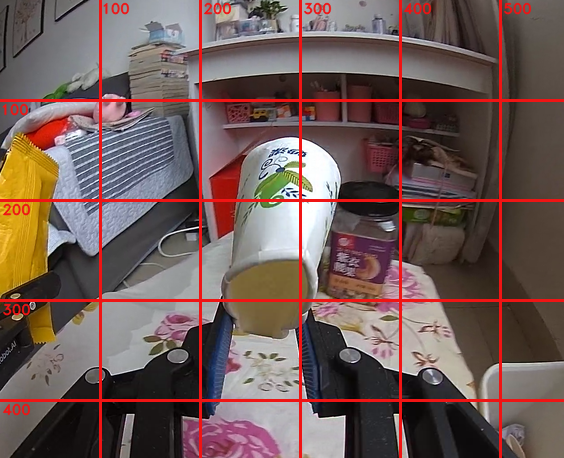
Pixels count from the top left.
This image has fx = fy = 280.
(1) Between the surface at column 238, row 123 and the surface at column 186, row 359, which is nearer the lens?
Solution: surface at column 186, row 359
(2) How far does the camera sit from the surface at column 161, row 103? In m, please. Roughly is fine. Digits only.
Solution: 0.94
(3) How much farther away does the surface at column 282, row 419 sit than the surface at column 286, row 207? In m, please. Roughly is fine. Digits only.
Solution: 0.16
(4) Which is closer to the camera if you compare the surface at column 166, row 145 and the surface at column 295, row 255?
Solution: surface at column 295, row 255
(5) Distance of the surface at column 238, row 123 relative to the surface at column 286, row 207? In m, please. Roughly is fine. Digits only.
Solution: 1.07
